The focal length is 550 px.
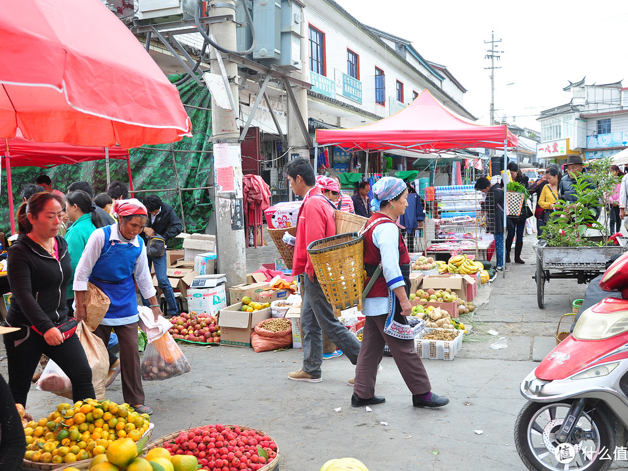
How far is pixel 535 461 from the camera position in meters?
3.36

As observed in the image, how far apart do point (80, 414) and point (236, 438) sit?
947 millimetres

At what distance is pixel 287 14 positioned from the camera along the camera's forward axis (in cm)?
1022

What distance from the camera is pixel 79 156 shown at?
10.5 meters

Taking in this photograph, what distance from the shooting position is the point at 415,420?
4.47 meters

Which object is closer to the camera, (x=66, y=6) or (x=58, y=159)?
(x=66, y=6)

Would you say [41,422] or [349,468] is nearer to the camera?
[349,468]

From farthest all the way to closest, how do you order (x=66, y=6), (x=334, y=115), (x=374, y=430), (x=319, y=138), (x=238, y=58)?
(x=334, y=115), (x=319, y=138), (x=238, y=58), (x=374, y=430), (x=66, y=6)

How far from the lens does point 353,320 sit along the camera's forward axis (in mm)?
6799

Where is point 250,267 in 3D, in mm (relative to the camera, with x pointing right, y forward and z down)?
(-1401, 12040, 711)

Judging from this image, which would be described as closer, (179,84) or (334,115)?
(179,84)

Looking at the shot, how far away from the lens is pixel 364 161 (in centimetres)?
2031

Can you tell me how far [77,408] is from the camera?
127 inches

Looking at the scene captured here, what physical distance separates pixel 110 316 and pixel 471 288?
20.3ft

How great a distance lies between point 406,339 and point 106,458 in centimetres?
253

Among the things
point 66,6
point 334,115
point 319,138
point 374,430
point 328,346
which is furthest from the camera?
point 334,115

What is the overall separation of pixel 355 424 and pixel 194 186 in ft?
27.2

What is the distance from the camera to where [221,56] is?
27.2 ft

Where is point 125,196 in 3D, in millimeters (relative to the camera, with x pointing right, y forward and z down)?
(-2774, 7994, -569)

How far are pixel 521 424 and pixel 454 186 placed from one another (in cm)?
879

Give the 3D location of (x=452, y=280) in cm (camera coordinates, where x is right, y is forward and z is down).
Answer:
(215, 849, 71)

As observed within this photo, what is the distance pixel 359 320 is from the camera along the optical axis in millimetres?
6835

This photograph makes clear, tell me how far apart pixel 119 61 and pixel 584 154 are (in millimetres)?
68174
